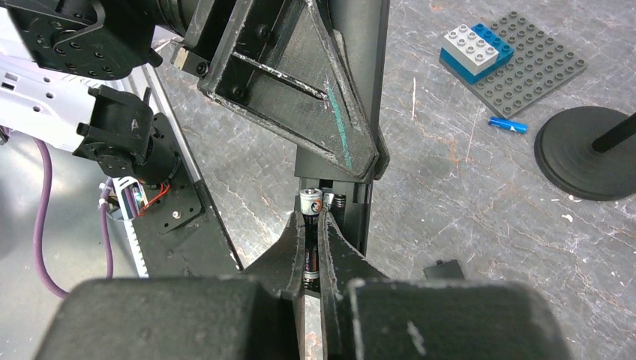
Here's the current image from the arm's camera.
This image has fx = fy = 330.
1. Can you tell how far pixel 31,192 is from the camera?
Approximately 53 cm
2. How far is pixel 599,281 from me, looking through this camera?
Approximately 33 cm
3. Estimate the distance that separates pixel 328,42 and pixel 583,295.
Approximately 37 cm
